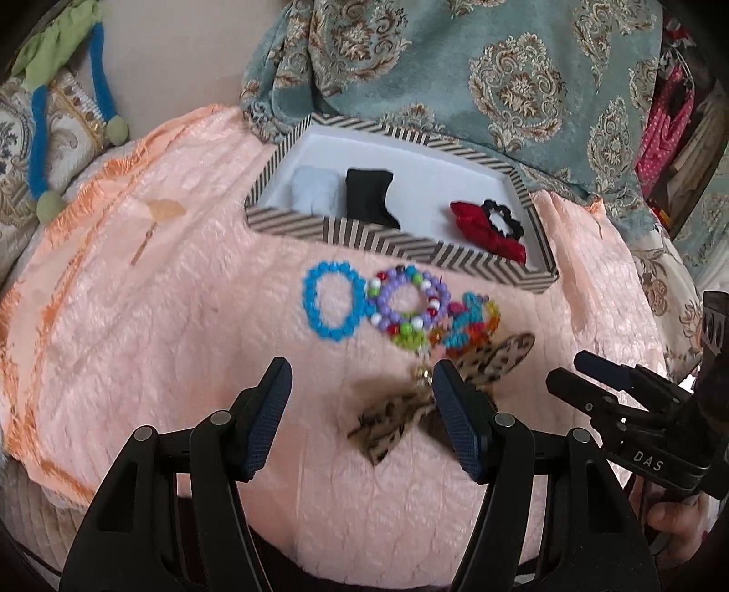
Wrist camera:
**Question:** Checking: how far is pixel (396, 343) from pixel (378, 426)?
A: 13 cm
B: 8 cm
**Answer:** B

**Question:** Please give distance of pixel (405, 112) from pixel (296, 156).
A: 34 cm
B: 20 cm
**Answer:** B

**Question:** In this picture, how far from the camera is pixel (276, 224)?
A: 110 cm
B: 52 cm
C: 25 cm
D: 231 cm
**Answer:** C

**Question:** Please report the distance between the lens and pixel (256, 326).
A: 20 cm
B: 13 cm
C: 6 cm
D: 9 cm
**Answer:** A

